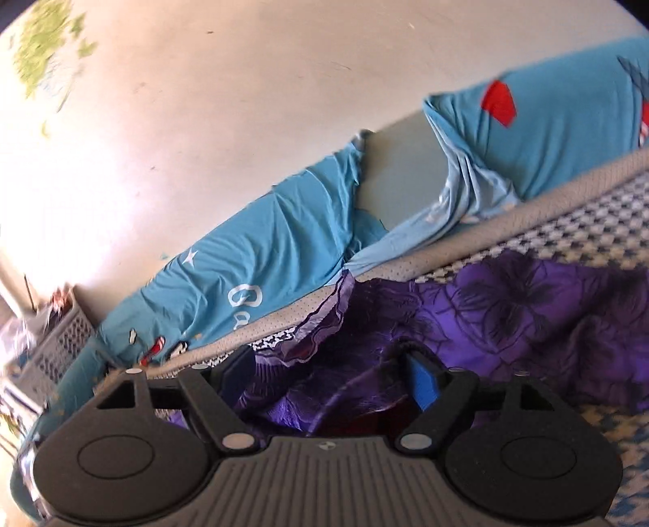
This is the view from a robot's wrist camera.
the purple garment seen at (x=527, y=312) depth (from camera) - 8 inches
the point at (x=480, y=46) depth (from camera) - 12 inches
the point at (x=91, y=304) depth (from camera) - 30 inches
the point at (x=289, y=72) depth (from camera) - 15 inches
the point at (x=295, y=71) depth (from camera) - 15 inches
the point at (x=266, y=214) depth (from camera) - 17 inches
